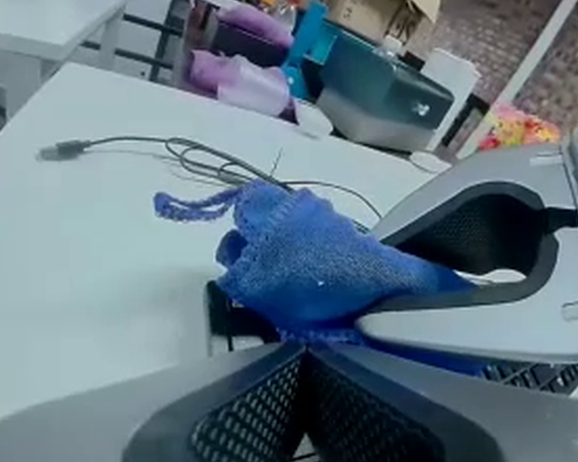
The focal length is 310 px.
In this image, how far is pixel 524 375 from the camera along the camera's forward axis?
0.655 feet

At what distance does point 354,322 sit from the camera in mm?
136

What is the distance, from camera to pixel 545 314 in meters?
0.09

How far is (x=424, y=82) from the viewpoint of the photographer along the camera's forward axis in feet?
1.53

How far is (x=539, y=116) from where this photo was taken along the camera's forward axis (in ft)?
5.71

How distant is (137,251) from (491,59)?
2879mm

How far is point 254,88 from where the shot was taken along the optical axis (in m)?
0.38

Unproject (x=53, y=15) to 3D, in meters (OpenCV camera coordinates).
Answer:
(-0.382, -0.333, 0.371)

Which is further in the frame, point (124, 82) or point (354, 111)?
point (354, 111)

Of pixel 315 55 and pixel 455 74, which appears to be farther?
pixel 455 74

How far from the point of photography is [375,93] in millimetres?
423

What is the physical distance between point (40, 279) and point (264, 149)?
9.58 inches

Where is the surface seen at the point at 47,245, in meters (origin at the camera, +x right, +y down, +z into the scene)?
(-0.127, 0.010, 0.145)

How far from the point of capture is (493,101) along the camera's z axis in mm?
2050

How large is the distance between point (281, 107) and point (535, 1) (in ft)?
9.01

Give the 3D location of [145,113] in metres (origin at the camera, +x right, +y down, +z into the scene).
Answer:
(-0.139, -0.110, 0.277)

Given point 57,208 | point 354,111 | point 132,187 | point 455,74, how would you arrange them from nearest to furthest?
point 57,208 → point 132,187 → point 354,111 → point 455,74

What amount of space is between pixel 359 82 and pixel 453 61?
33.0cm

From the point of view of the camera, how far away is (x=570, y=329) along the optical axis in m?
0.08

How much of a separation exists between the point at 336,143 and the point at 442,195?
318 mm

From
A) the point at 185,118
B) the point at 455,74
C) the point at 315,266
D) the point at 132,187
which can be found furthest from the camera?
the point at 455,74

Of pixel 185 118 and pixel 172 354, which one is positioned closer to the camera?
pixel 172 354

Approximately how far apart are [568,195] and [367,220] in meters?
0.21
